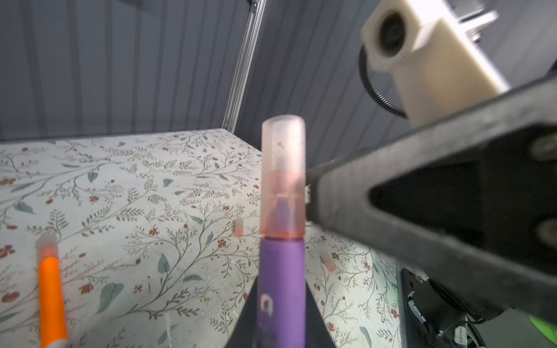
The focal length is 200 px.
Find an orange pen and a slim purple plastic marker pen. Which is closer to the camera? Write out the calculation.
Orange pen: pixel (53, 312), depth: about 18.6 cm
Slim purple plastic marker pen: pixel (281, 283), depth: about 5.6 cm
Depths: 5.6 < 18.6
Closer to the camera: slim purple plastic marker pen
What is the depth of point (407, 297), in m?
0.379
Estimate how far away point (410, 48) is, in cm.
10.3
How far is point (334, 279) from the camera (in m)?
0.361
